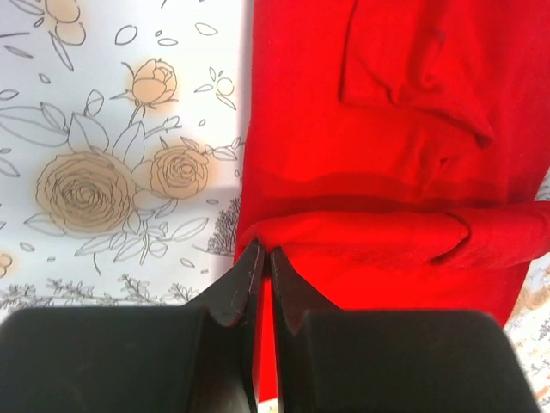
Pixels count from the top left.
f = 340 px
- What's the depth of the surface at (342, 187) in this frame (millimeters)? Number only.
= 182
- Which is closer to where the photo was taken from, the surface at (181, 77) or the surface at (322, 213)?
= surface at (181, 77)
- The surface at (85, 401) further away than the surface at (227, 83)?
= Nope
